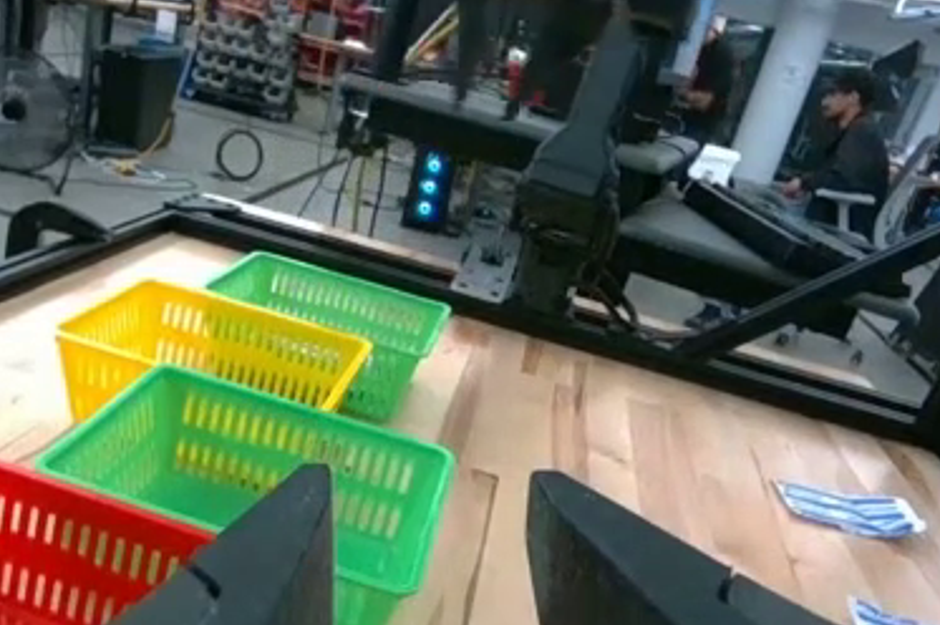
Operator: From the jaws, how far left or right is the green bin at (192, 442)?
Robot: That's 10.0 centimeters left.
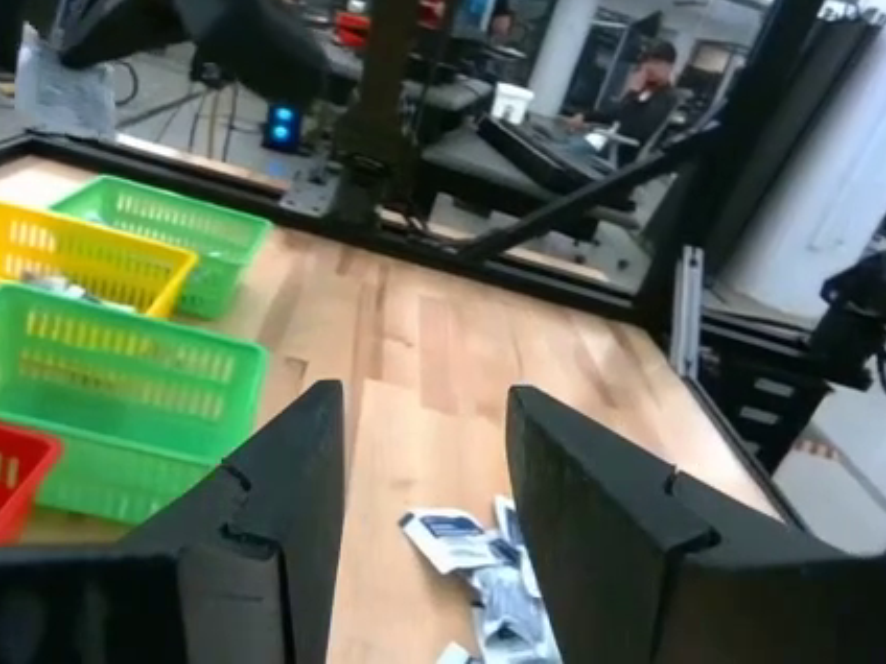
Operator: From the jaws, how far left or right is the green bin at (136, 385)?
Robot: That's 15.2 centimeters left.
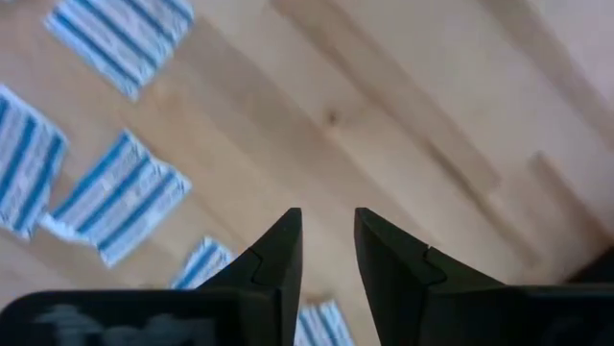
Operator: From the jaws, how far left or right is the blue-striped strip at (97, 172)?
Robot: That's 14.5 centimeters left.
